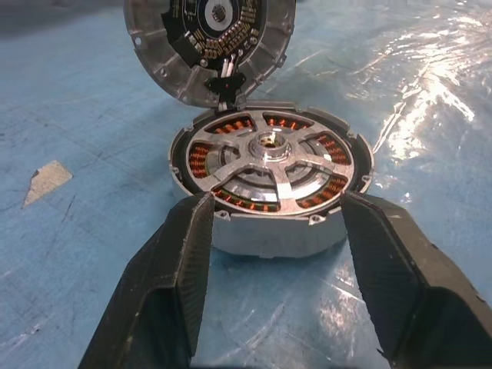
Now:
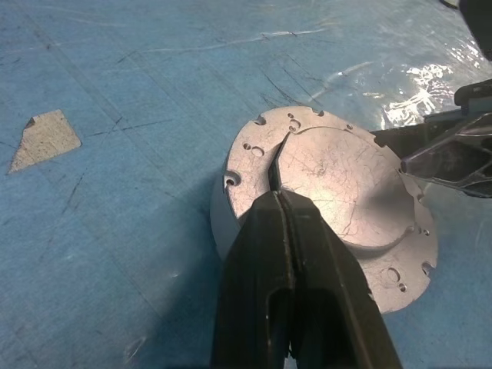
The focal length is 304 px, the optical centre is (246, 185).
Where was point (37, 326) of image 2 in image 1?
[46, 295]
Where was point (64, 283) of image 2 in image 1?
[65, 264]
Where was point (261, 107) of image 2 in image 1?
hidden
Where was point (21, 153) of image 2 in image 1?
[31, 193]
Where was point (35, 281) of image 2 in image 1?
[44, 268]
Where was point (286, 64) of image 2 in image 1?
hidden
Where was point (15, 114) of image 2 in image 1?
[25, 171]
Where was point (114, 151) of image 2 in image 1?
[98, 174]
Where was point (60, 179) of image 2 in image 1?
[59, 201]
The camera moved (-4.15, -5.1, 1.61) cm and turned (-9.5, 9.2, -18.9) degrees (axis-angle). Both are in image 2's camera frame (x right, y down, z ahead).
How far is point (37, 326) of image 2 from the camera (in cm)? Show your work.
In image 1: (46, 295)
Lens distortion: small
With the camera's turn undone = (46, 295) rotated by (9.5, -9.2, 18.9) degrees = (-45, 167)
Parallax in y = 167 - 326 = -159 px
Pixels from centre = 167 - 185 = -18 px
Depth = (focal length * move down - pixels from centre * move ahead) / parallax = (304 * (-5.1) - (-18) * 1.61) / (-159) = (-1550.4 - (-28.98)) / (-159) = -1521.42 / (-159) = 9.6 cm
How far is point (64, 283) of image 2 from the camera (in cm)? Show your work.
In image 1: (65, 264)
Lens distortion: small
With the camera's turn undone = (65, 264) rotated by (9.5, -9.2, 18.9) degrees = (-15, 142)
Parallax in y = 142 - 283 = -141 px
Pixels from centre = 142 - 185 = -43 px
Depth = (focal length * move down - pixels from centre * move ahead) / parallax = (304 * (-5.1) - (-43) * 1.61) / (-141) = (-1550.4 - (-69.23)) / (-141) = -1481.17 / (-141) = 10.5 cm
